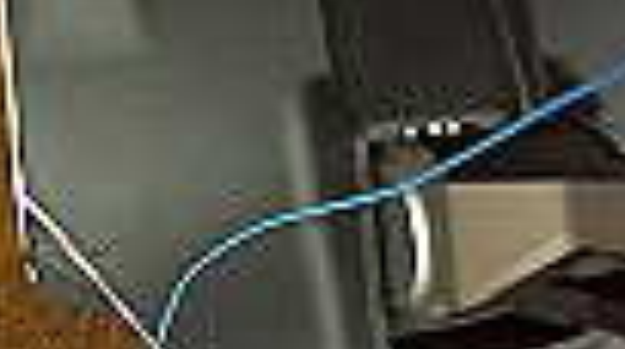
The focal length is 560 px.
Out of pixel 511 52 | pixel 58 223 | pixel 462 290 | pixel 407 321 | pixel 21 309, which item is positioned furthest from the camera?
pixel 21 309

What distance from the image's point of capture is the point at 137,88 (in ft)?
1.245

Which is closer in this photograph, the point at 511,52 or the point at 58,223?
the point at 58,223

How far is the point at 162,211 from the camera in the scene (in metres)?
0.372

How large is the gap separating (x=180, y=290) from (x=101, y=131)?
0.120 metres

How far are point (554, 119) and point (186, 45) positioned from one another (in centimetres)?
28.1

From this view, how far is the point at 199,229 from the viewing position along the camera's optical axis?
37.4 cm

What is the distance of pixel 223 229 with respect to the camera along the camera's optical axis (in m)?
0.377

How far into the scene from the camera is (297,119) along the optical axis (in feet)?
1.310

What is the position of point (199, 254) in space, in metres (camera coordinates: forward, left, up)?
(0.372, 0.077, -0.054)

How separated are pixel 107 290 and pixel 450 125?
293mm

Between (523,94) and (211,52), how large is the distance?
0.271 meters

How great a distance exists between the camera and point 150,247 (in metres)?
0.367

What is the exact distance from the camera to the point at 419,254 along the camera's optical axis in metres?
0.328

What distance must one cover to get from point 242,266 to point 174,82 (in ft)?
0.447

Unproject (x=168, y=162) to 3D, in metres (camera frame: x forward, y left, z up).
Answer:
(0.378, 0.099, 0.008)

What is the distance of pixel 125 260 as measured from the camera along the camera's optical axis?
363 millimetres

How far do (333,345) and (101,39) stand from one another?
0.264 m

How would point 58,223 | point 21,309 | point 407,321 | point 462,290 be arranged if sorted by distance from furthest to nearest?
1. point 21,309
2. point 407,321
3. point 58,223
4. point 462,290

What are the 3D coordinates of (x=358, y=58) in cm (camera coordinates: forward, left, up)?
(45.3, -3.7, 9.5)

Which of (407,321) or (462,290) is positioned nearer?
(462,290)

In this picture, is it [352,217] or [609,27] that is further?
[609,27]

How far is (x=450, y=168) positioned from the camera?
0.335 meters
